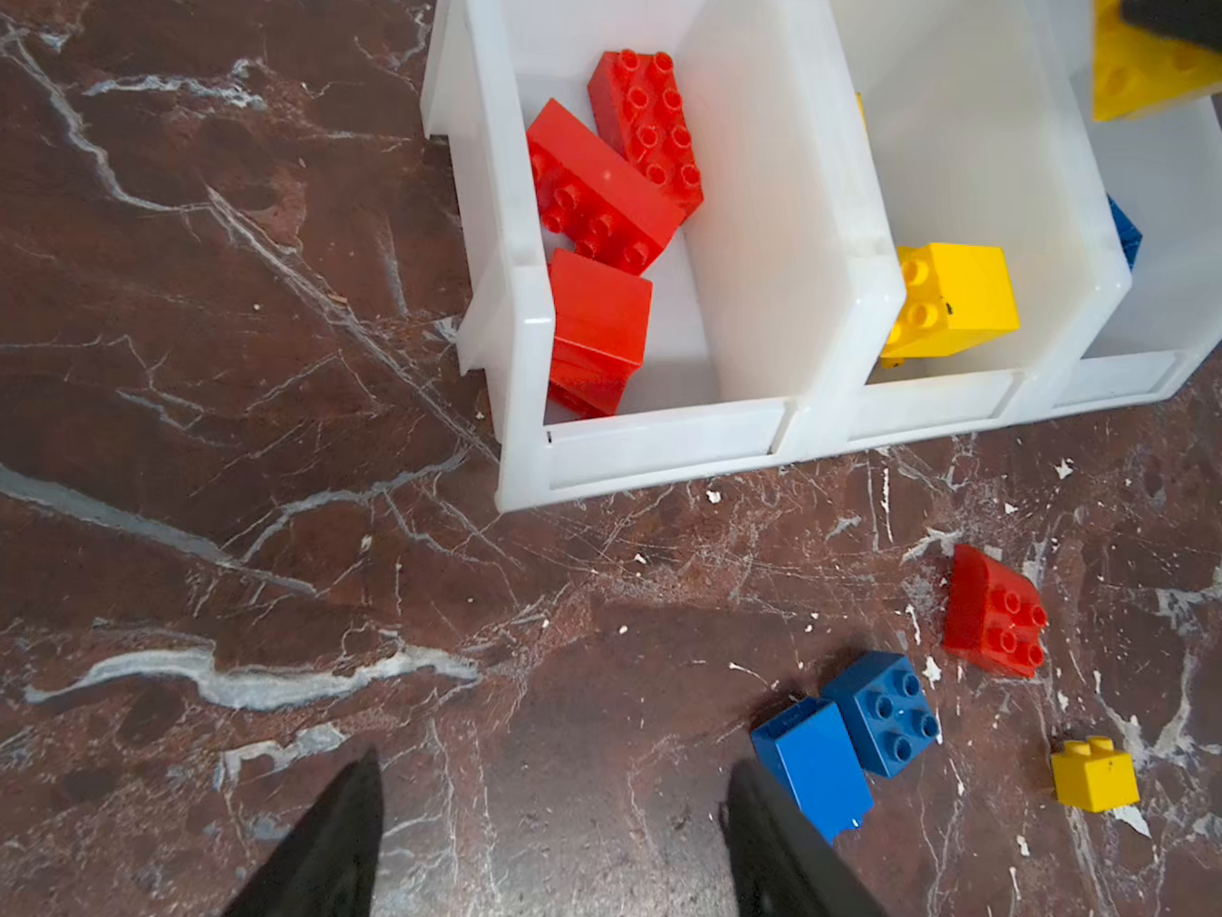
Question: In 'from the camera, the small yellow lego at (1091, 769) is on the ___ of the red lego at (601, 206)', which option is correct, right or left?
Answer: Right

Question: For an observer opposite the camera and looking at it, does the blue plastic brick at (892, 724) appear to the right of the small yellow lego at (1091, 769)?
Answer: Yes

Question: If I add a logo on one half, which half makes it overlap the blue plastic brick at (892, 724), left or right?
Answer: Right

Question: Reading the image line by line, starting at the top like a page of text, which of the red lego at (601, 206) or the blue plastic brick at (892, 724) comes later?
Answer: The blue plastic brick

